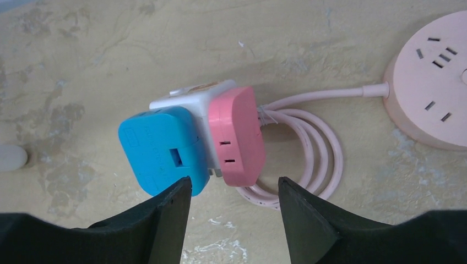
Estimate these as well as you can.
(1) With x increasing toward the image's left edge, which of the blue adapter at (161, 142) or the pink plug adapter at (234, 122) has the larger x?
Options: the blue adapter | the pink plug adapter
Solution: the blue adapter
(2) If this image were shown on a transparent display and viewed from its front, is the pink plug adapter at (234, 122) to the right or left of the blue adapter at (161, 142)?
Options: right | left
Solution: right
